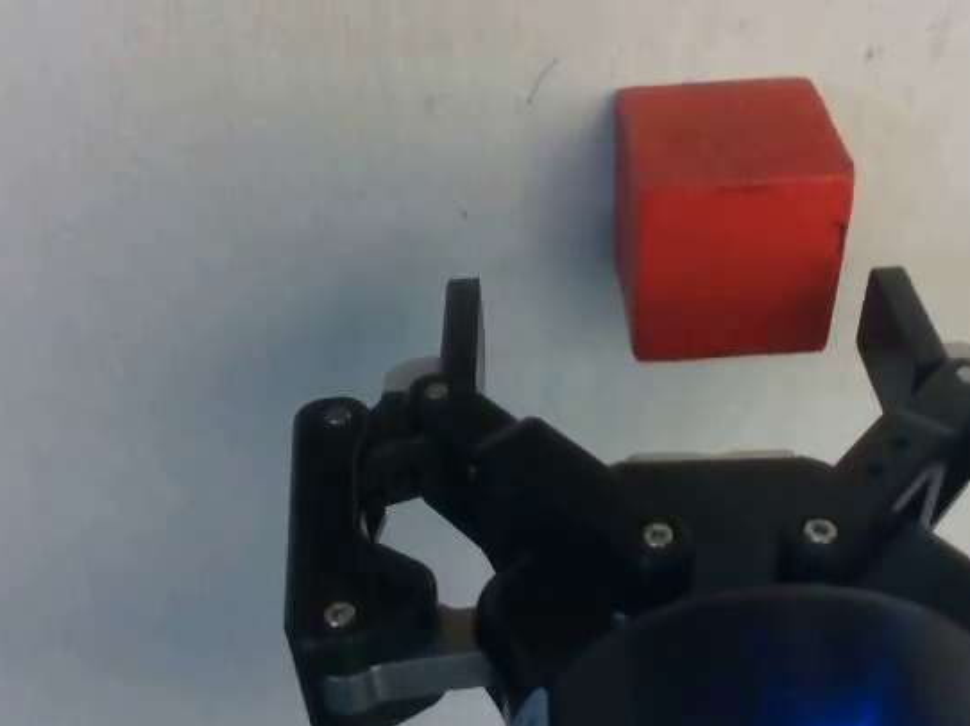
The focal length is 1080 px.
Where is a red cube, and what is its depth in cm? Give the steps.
Location: (736, 170)
Edges: (734, 83), (734, 353)
Size in the image = 353 - 83 = 270 px
Actual size: about 6.7 cm
Depth = focal length * actual size / size in the image = 1080 * 6.7 / 270 = 26.8 cm
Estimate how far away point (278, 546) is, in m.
0.385
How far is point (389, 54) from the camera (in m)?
0.268
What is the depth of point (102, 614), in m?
0.405
